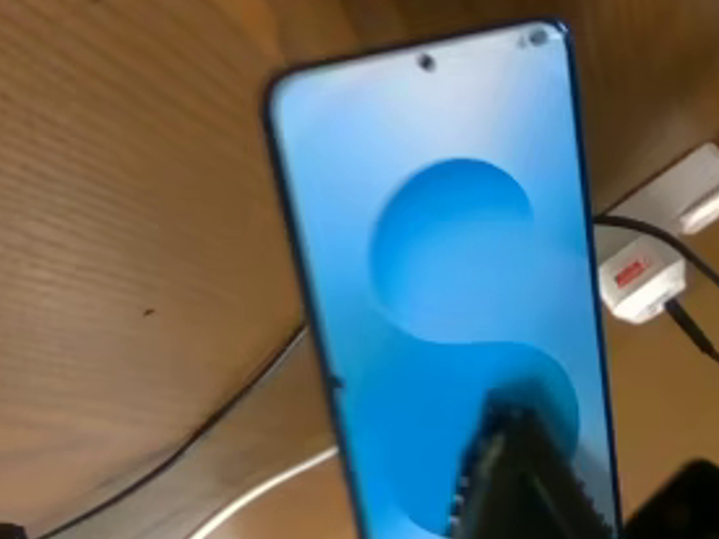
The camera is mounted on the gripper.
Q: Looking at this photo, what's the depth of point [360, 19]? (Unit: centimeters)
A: 23.2 cm
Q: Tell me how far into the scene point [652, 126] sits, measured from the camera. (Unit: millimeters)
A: 415 mm
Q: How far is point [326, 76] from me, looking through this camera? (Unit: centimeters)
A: 17.6 cm
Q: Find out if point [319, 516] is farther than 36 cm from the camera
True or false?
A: true
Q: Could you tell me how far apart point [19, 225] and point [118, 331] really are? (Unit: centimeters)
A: 8.5 cm
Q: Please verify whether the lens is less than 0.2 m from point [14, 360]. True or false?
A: false
